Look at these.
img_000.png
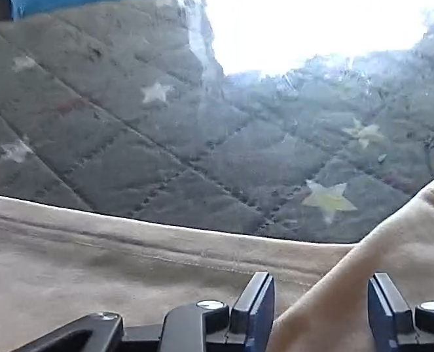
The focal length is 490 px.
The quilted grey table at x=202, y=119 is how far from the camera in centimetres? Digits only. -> 28.3
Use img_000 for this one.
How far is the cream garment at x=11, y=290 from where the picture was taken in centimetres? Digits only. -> 20.8
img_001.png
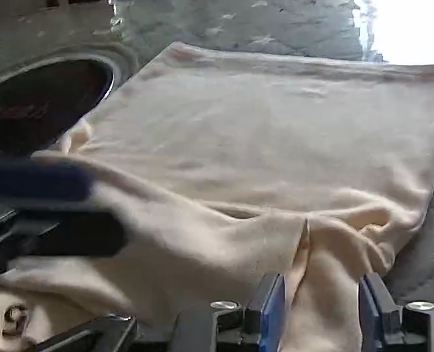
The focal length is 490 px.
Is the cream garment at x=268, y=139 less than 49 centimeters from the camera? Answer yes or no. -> Yes
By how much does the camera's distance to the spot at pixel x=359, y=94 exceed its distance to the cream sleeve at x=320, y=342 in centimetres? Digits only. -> 17.9
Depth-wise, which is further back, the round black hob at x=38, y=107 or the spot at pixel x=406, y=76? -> round black hob at x=38, y=107
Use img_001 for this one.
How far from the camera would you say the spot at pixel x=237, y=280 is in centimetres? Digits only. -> 20.0
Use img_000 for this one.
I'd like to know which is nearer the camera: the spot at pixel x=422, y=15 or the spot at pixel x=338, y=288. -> spot at pixel x=338, y=288
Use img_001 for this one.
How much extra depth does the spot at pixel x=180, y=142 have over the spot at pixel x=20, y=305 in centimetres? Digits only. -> 12.3
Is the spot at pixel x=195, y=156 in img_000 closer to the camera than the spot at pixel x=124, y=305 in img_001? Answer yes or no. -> No
